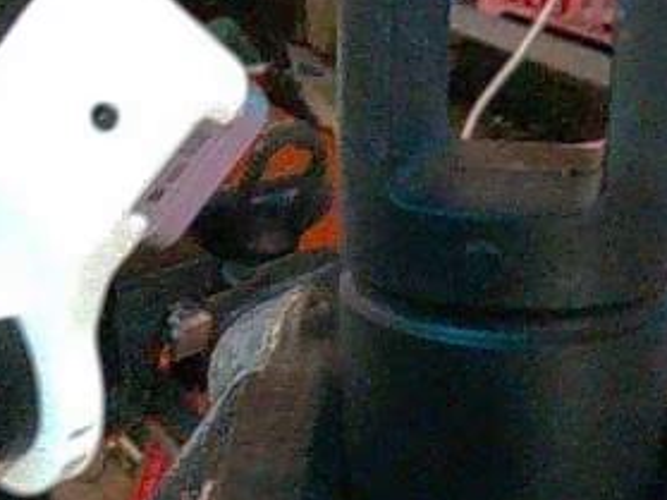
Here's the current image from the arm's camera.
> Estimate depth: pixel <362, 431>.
2.7 inches
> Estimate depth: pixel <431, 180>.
2.5 inches
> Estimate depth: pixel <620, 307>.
2.4 inches
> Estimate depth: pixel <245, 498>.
2.5 inches
